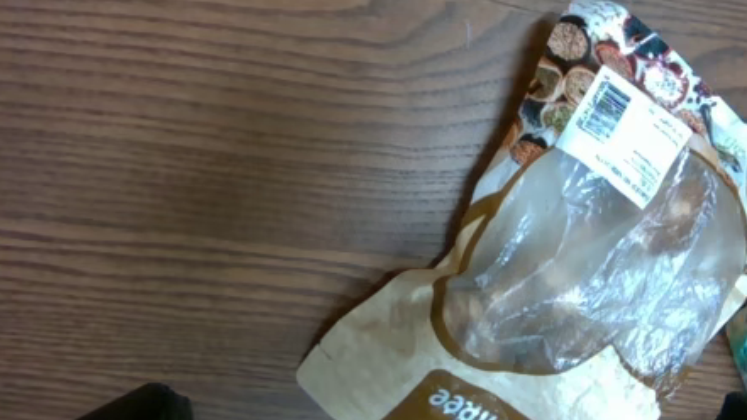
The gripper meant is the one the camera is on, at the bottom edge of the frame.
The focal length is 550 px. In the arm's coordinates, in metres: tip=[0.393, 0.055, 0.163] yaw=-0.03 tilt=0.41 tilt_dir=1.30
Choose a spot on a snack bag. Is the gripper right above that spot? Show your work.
Snack bag: pixel (500, 366)
Where the gripper would land: (411, 279)
Offset right in the image ~ 0.035 m
Offset up in the image ~ -0.032 m
Image right, in the arm's axes = (cos(yaw), sin(yaw)) = (cos(-0.03), sin(-0.03)) = (1.000, -0.030)
Image up, in the arm's axes = (-sin(yaw), cos(yaw)) = (0.030, 1.000)
Move = offset right * image right + offset up * image up = 0.035 * (1.000, -0.030) + (-0.032) * (0.030, 1.000) = (0.034, -0.033) m
Target = tip + move = (0.393, 0.055) + (0.034, -0.033) = (0.427, 0.022) m
Distance to move = sqrt(0.034**2 + (-0.033)**2) = 0.047 m
Lined up (within 0.02 m)? 0.047 >= 0.02, so no
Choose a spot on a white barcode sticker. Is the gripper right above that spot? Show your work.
White barcode sticker: pixel (624, 136)
Where the gripper would land: (411, 279)
Offset right in the image ~ 0.084 m
Offset up in the image ~ 0.062 m
Image right, in the arm's axes = (cos(yaw), sin(yaw)) = (cos(-0.03), sin(-0.03)) = (1.000, -0.030)
Image up, in the arm's axes = (-sin(yaw), cos(yaw)) = (0.030, 1.000)
Move = offset right * image right + offset up * image up = 0.084 * (1.000, -0.030) + 0.062 * (0.030, 1.000) = (0.086, 0.059) m
Target = tip + move = (0.393, 0.055) + (0.086, 0.059) = (0.479, 0.114) m
Distance to move = sqrt(0.086**2 + 0.059**2) = 0.104 m
Lined up (within 0.02 m)? 0.104 >= 0.02, so no
